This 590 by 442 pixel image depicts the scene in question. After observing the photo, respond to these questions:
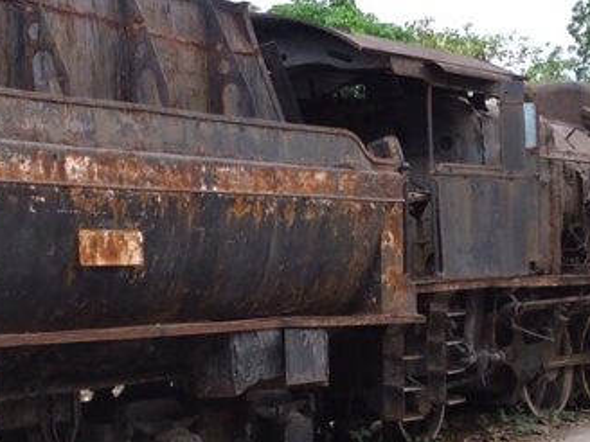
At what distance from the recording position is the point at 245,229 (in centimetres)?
748

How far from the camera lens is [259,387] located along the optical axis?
26.1 feet

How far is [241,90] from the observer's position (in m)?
8.40

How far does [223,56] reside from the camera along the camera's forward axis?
27.6 feet

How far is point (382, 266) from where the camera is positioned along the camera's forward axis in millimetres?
8695

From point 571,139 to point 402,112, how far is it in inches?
116

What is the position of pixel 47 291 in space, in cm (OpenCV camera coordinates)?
(-125, 36, 642)

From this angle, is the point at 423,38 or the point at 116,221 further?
the point at 423,38

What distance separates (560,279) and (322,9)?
35.3ft

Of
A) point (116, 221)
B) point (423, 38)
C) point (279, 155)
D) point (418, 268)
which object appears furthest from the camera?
point (423, 38)

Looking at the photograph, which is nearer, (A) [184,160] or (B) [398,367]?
(A) [184,160]

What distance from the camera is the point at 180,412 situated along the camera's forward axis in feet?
26.0

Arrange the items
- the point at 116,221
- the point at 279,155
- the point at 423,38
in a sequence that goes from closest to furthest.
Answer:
the point at 116,221
the point at 279,155
the point at 423,38

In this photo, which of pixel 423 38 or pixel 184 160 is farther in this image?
pixel 423 38

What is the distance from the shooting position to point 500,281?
1018cm

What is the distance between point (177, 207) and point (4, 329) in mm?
1212

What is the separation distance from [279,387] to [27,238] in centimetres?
242

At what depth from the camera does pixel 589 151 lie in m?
12.5

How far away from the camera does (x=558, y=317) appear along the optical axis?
11295mm

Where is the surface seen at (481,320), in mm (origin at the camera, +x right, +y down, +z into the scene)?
(1544, 828, 10460)

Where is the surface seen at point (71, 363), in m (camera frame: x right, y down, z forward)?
(-1.25, 0.80, 7.07)

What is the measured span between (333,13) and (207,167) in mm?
13655

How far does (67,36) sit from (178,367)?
2077 millimetres
